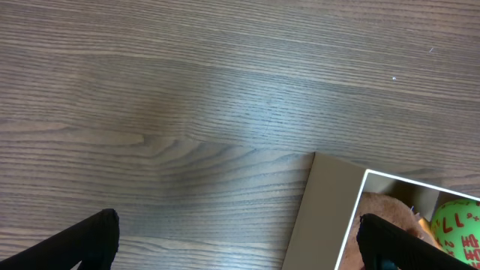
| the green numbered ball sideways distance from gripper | right 20.2 cm |
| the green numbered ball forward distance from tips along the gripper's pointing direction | 9.8 cm |
